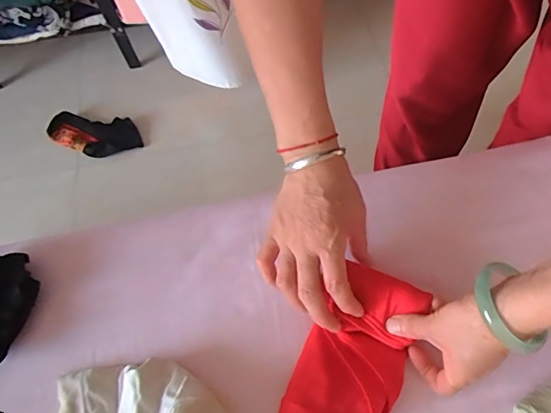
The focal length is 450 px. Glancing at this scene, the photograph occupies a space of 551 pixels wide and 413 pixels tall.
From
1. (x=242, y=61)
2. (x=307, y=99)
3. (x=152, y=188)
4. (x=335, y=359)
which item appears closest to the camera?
(x=307, y=99)

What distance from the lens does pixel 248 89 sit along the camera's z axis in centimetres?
115.0

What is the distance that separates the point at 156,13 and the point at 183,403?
2.518 ft

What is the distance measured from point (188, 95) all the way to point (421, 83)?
0.712 m

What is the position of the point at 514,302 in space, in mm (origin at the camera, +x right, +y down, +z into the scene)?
(161, 65, 285)

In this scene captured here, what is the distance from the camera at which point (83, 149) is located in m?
1.092

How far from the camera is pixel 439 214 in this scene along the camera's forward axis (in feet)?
1.543

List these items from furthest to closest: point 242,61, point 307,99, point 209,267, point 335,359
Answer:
1. point 242,61
2. point 209,267
3. point 335,359
4. point 307,99

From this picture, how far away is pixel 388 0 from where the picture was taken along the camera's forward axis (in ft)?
3.996

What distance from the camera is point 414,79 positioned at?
0.570 meters

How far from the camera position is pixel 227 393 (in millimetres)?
402

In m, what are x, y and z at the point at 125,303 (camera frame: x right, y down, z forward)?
(-0.140, 0.092, 0.450)

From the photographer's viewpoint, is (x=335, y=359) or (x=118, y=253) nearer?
(x=335, y=359)

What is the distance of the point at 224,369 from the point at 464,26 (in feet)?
1.545

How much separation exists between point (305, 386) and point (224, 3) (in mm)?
749

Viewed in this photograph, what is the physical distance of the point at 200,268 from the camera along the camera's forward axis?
0.463 meters

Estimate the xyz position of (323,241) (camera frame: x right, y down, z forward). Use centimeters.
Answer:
(4.0, 2.8, 36.7)

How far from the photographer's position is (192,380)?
15.27 inches

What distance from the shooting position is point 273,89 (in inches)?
14.15

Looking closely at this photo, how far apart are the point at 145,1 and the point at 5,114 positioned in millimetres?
590

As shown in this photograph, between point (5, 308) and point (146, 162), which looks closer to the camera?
point (5, 308)

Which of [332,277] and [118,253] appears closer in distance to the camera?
[332,277]

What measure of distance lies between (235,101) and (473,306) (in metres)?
0.935
